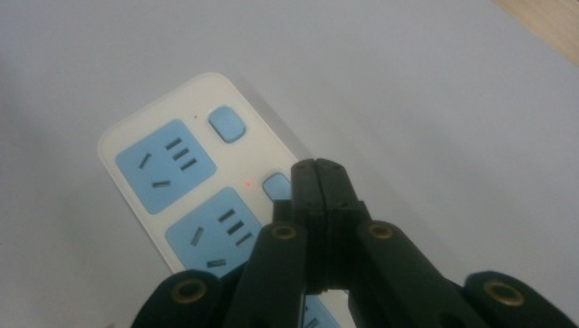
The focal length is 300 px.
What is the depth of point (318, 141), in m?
0.174
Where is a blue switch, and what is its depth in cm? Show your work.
Position in the image: (228, 125)
Opposite edges: (216, 132), (238, 115)
Span in the image = sqrt((238 - 216)^2 + (132 - 115)^2) = 28 px
Real span ≈ 1.3 cm
Distance = focal length * real span / span in the image = 300 * 1.3 / 28 = 13.9 cm
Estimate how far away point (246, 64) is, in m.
0.187
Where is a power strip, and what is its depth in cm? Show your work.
Position in the image: (198, 160)
Opposite edges: (139, 220), (273, 133)
Span in the image = sqrt((273 - 139)^2 + (220 - 133)^2) = 160 px
Real span ≈ 7.0 cm
Distance = focal length * real span / span in the image = 300 * 7.0 / 160 = 13.1 cm
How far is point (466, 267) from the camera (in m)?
0.155
